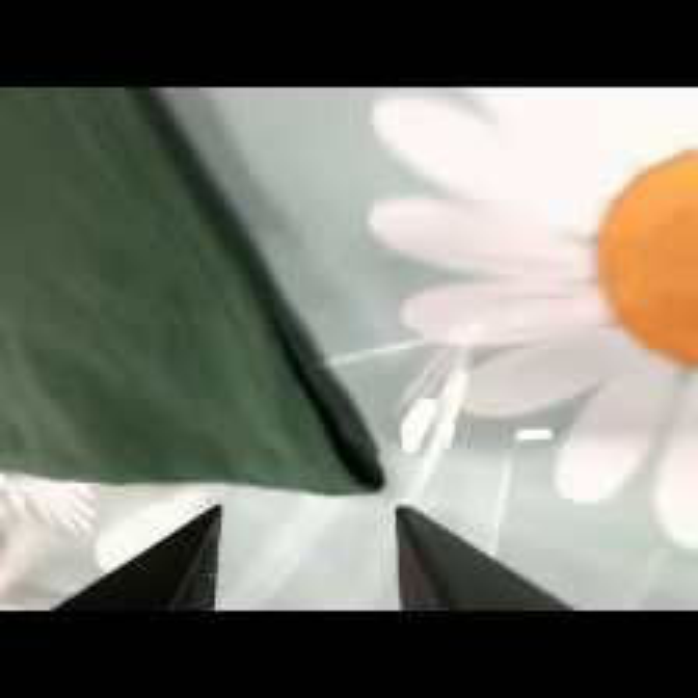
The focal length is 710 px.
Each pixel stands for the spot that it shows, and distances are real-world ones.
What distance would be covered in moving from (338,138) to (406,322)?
4.5 centimetres

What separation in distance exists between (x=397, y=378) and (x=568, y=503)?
52 millimetres

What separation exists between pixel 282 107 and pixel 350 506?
132 millimetres

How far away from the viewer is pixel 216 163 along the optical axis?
0.540 feet

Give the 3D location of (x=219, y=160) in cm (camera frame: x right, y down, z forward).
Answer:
(-1.9, -5.2, 16.4)

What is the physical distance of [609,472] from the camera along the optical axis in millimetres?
162

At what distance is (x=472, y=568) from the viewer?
0.150 metres

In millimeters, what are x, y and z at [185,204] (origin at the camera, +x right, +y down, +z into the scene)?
(-30, -46, 180)

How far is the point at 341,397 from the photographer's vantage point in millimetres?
196

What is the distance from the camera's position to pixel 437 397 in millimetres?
176

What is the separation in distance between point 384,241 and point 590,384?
0.172 feet

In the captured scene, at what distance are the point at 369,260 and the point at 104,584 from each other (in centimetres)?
8.8

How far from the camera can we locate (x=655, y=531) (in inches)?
6.56

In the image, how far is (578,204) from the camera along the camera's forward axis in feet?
0.409

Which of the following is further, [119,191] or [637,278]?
[119,191]

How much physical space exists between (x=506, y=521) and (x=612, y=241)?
3.64 inches

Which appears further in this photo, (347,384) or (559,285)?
(347,384)

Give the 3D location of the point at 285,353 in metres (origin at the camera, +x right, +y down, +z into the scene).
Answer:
(-0.005, -0.009, 0.198)

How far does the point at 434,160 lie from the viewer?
135mm

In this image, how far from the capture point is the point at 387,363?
17.8 cm

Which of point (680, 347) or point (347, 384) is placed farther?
point (347, 384)
